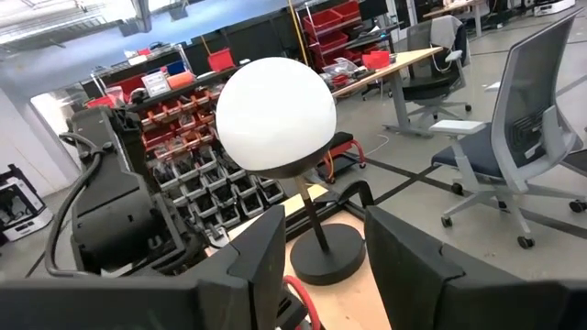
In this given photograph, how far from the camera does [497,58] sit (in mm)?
4378

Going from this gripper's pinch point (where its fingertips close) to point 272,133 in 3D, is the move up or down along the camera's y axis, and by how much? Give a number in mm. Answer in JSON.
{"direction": "up", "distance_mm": 66}

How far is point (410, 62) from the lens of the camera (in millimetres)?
2589

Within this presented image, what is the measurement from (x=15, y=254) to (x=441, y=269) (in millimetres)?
5210

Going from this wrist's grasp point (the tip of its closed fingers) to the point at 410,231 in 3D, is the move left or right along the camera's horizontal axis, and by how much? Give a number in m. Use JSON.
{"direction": "right", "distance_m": 0.021}

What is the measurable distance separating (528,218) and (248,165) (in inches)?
69.60

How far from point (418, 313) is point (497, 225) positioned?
1.910 meters

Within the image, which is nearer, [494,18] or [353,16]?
[353,16]

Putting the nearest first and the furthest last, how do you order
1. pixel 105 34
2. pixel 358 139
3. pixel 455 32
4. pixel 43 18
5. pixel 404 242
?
1. pixel 404 242
2. pixel 455 32
3. pixel 358 139
4. pixel 43 18
5. pixel 105 34

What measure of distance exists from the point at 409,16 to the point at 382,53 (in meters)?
2.676

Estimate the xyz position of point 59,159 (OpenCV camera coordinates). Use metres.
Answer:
(-3.795, -0.117, 4.716)

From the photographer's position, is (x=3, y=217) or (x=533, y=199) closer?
(x=533, y=199)

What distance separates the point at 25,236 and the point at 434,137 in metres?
5.549

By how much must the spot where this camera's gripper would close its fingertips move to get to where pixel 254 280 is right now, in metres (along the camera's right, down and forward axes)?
(-0.019, 0.004, -0.050)

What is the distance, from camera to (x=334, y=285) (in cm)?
53.7

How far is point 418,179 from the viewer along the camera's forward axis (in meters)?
2.280

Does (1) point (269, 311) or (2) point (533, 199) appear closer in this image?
(1) point (269, 311)

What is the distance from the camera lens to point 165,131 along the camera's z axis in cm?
211.9

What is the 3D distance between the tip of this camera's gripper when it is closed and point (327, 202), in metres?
0.658

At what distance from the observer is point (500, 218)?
1.650 meters

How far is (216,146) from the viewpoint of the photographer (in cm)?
222.2

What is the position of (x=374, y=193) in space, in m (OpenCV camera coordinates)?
(0.623, 0.215, 2.306)

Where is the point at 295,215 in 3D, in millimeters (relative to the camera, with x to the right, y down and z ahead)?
(3, 126, 751)

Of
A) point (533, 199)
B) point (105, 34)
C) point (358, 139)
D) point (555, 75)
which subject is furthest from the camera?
point (105, 34)

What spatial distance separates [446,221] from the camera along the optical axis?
1.725 metres

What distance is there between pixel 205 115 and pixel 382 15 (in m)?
3.518

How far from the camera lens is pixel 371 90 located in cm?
520.1
